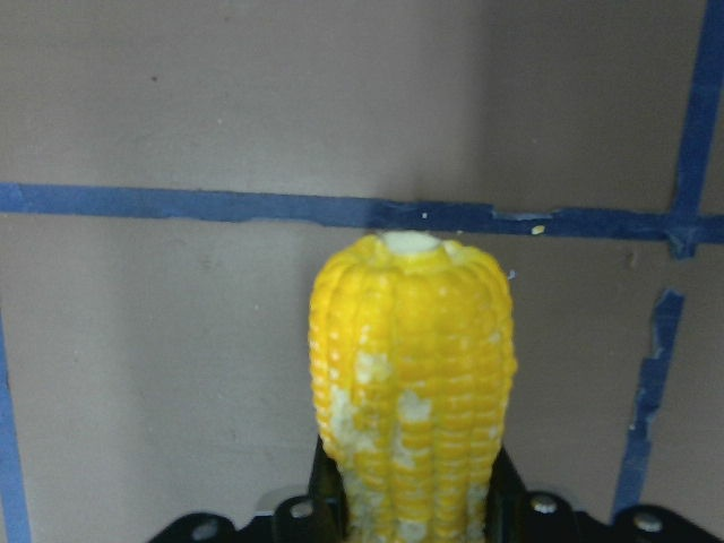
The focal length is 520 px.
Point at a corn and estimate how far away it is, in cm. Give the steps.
Pixel: (411, 322)
Edges: (312, 387), (510, 387)
Apparent size = 510 − 312 = 198 px
True size ≈ 4.7 cm
Distance from the camera = focal length × true size ÷ apparent size = 520 × 4.7 ÷ 198 = 12.3 cm
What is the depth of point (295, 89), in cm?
16.5
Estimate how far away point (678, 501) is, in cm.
20.0
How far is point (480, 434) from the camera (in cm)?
12.1
